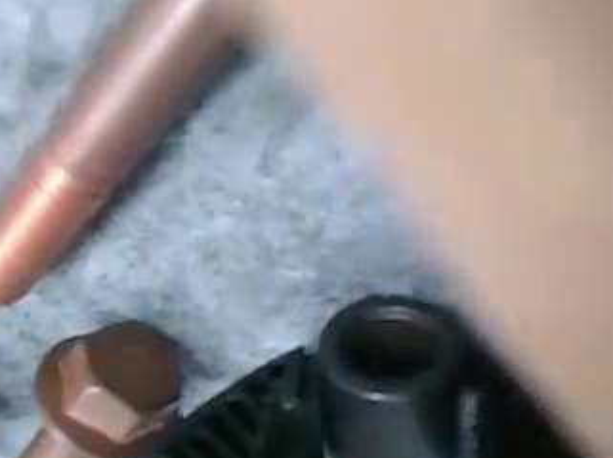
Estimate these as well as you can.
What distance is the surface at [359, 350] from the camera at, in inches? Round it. Its depth is about 4 in.
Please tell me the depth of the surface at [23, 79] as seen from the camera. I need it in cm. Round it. Approximately 11 cm.
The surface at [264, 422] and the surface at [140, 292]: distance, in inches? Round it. Approximately 1 in.
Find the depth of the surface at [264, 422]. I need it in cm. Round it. Roughly 11 cm from the viewpoint.
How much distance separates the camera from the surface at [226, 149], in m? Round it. That's 0.11 m.
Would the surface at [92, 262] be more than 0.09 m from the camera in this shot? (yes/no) Yes
